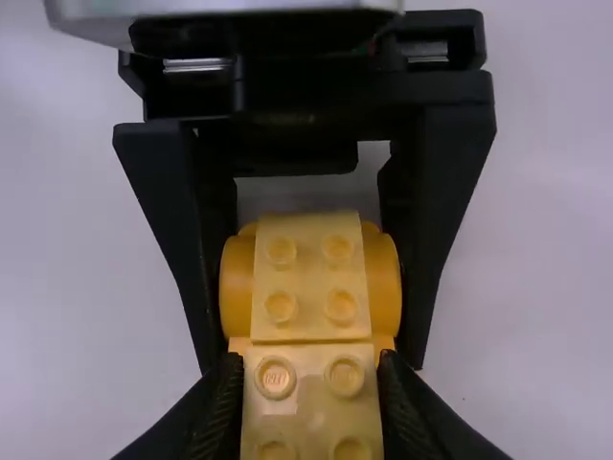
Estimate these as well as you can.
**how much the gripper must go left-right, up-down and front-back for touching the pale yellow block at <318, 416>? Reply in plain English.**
Getting the fingertips onto the pale yellow block at <318, 416> requires moving 0.1 in right, 0.1 in down and 0.5 in back.

